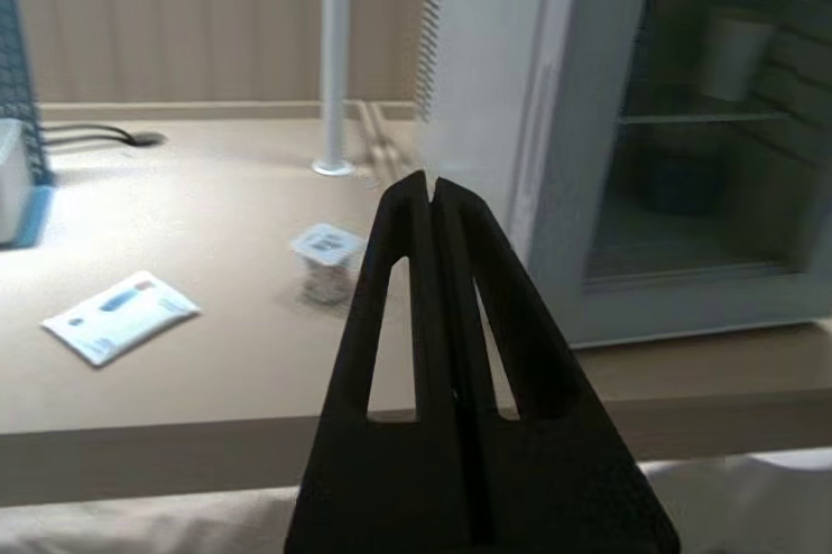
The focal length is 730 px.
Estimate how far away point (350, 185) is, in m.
1.017
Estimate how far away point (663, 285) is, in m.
0.701
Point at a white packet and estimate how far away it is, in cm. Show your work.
Pixel: (110, 322)
Endpoints: (69, 345), (174, 290)
Size in the image = sqrt((174 - 69)**2 + (345 - 290)**2) = 119 px
Actual size ~ 11.7 cm
Distance from the camera = focal length * actual size / size in the image = 730 * 11.7 / 119 = 71.8 cm
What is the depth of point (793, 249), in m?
0.741
